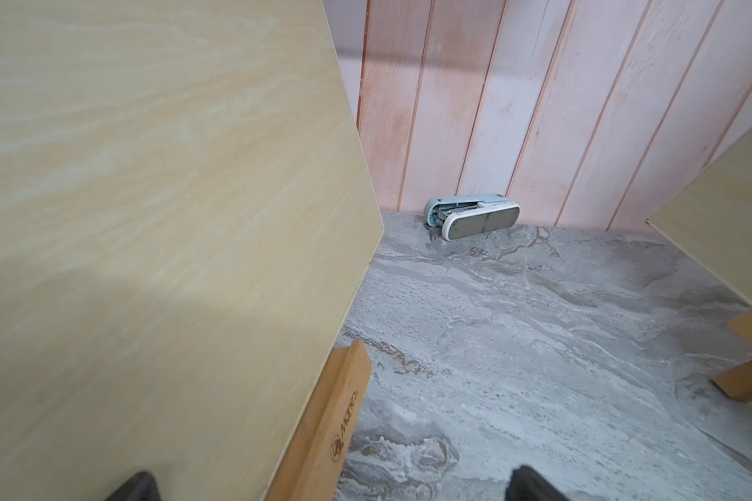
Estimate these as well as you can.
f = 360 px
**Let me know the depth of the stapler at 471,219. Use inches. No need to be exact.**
15 inches.

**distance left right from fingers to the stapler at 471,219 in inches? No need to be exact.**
Right by 6 inches.

